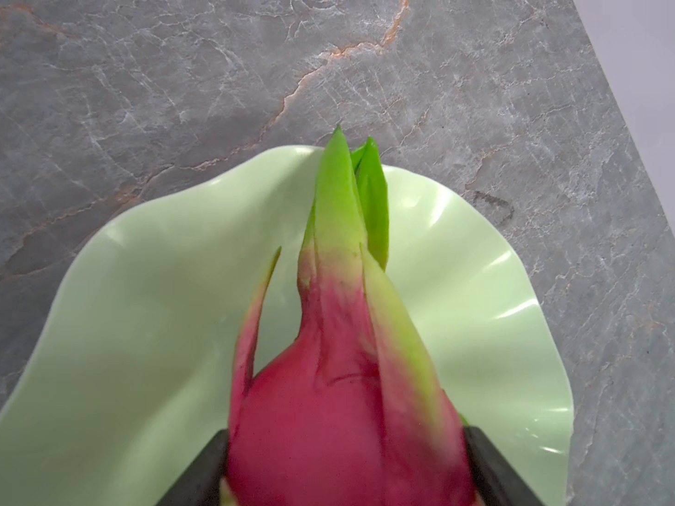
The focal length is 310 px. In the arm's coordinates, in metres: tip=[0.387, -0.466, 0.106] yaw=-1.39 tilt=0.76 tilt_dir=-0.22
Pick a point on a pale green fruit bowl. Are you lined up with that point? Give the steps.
Pale green fruit bowl: at (116, 406)
Spot straight below the gripper: (337, 451)
Gap right in the picture ≈ -0.068 m
Gap up in the picture ≈ 0.009 m
Picture right, in the arm's axes = (cos(yaw), sin(yaw)) = (cos(-1.39), sin(-1.39)) = (0.180, -0.984)
Picture up, in the arm's axes = (-sin(yaw), cos(yaw)) = (0.984, 0.180)
Move = gap right × picture right + gap up × picture up = -0.068 × (0.180, -0.984) + 0.009 × (0.984, 0.180) = (-0.003, 0.069) m
Target = tip + move = (0.387, -0.466) + (-0.003, 0.069) = (0.384, -0.397) m
Distance to move = √((-0.003)² + 0.069²) = 0.069 m
Lined up (within 0.02 m)? 0.069 ≥ 0.02, so no
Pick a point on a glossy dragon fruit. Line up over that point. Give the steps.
Glossy dragon fruit: at (347, 467)
Spot straight below the gripper: (337, 451)
Gap right in the picture ≈ -0.007 m, ignoring height (the point only appears right of the landing spot because of the viewpoint)
Gap up in the picture ≈ 0.004 m
Picture right, in the arm's axes = (cos(yaw), sin(yaw)) = (cos(-1.39), sin(-1.39)) = (0.180, -0.984)
Picture up, in the arm's axes = (-sin(yaw), cos(yaw)) = (0.984, 0.180)
Move = gap right × picture right + gap up × picture up = -0.007 × (0.180, -0.984) + 0.004 × (0.984, 0.180) = (0.003, 0.008) m
Target = tip + move = (0.387, -0.466) + (0.003, 0.008) = (0.390, -0.458) m
Distance to move = √(0.003² + 0.008²) = 0.009 m
Already lined up (within 0.02 m)? 0.009 < 0.02, so yes
